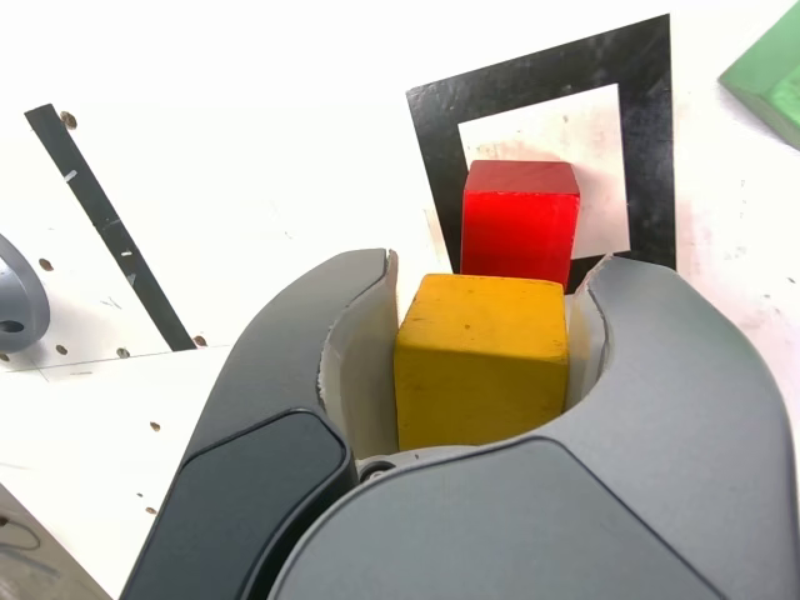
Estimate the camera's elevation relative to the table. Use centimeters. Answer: 21.0
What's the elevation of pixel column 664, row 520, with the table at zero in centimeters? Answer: 17.2
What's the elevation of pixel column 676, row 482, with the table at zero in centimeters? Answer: 16.7
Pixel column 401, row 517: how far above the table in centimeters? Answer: 17.6
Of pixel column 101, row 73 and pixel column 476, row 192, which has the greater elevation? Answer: pixel column 476, row 192
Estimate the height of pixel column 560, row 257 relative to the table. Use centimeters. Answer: 4.4
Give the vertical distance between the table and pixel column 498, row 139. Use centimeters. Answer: 0.0
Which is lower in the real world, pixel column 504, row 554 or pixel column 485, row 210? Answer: pixel column 485, row 210
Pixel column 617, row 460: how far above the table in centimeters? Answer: 16.5
